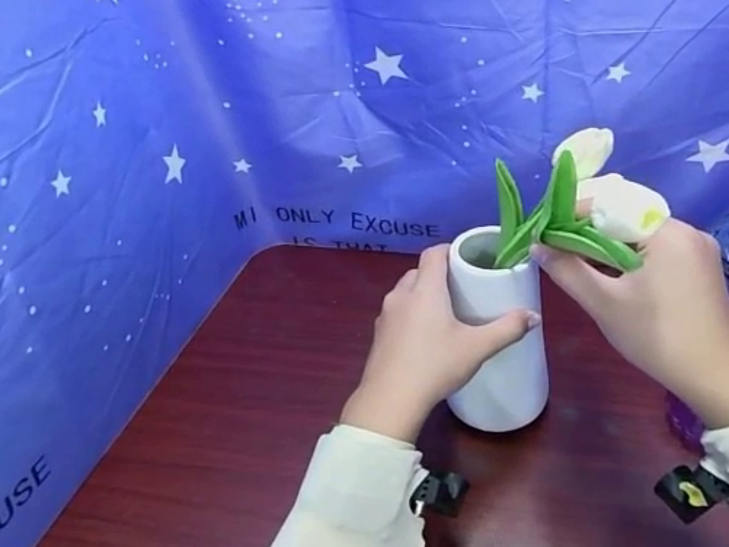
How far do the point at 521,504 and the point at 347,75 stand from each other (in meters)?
0.48

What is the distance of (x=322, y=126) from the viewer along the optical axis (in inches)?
29.51

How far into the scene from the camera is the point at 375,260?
0.89 m

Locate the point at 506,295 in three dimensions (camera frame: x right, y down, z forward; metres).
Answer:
(0.108, 0.018, 0.516)

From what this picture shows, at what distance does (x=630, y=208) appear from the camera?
308mm

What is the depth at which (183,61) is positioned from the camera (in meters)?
0.70

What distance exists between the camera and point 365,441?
0.45 m

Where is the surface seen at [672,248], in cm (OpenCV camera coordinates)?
(16.9, -1.4, 36.3)

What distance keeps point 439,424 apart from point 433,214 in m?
0.27

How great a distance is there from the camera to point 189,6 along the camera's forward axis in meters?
0.66

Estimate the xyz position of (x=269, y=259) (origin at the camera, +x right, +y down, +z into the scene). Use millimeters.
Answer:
(-121, -22, 902)

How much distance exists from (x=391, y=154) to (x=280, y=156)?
0.442 ft

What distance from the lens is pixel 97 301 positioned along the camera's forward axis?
600 millimetres

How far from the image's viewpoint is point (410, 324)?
1.623 ft

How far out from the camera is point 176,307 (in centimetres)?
74.3

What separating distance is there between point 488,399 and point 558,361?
0.475 feet
